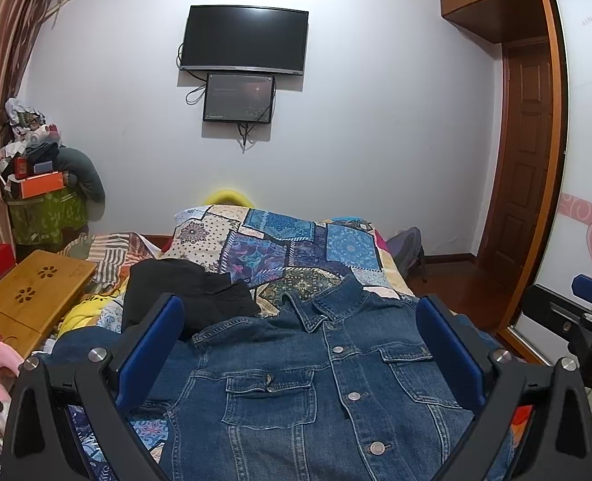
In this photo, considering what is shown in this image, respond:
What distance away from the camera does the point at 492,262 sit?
6.268 feet

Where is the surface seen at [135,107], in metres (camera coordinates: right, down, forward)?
(-0.976, -0.781, 1.329)

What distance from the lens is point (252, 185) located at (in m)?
1.66

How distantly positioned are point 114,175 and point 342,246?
1468mm

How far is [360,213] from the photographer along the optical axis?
1.86 m

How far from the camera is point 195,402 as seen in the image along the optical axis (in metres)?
0.32

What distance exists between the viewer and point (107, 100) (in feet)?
4.14

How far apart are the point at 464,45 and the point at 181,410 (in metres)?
2.61

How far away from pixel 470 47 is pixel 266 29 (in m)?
1.66

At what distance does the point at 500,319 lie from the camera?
4.479 feet

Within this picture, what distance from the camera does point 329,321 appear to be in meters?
0.53

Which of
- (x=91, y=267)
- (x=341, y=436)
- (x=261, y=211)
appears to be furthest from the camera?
(x=261, y=211)

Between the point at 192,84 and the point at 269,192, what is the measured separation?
824mm

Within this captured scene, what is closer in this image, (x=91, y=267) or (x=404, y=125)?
(x=91, y=267)

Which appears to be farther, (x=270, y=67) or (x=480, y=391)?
(x=270, y=67)

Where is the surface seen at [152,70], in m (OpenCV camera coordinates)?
(-0.868, -0.997, 1.262)

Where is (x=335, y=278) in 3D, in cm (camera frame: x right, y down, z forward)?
(9.2, 8.9, 64.0)

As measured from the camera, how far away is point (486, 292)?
1698 millimetres

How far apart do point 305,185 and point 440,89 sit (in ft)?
4.11

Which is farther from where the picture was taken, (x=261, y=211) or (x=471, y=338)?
(x=261, y=211)

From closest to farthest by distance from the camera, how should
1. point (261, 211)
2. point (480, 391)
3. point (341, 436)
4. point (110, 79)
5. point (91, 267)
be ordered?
point (480, 391) → point (341, 436) → point (91, 267) → point (261, 211) → point (110, 79)

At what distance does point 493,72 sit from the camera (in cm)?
161.0

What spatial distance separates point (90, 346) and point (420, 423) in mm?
517
